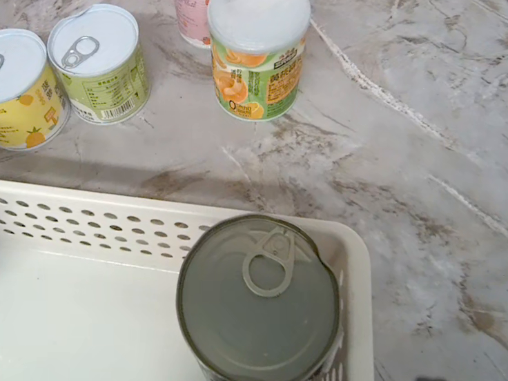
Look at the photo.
Before I do anything, I need to know how wide the green can @ (94, 47) is. Give it in inches. 2.6 inches
